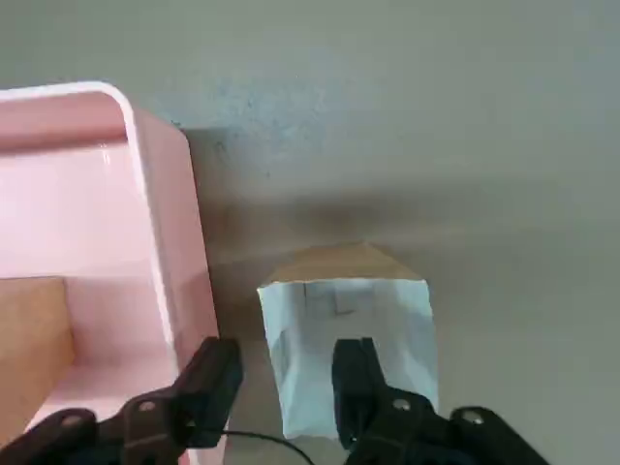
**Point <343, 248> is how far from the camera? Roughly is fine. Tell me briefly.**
Close to 258 millimeters.

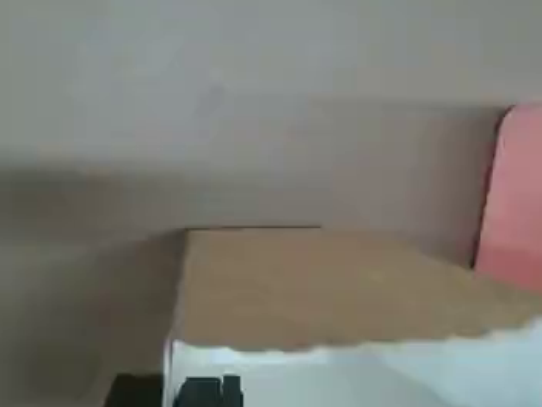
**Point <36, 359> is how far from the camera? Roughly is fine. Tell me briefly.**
Close to 258 millimeters.

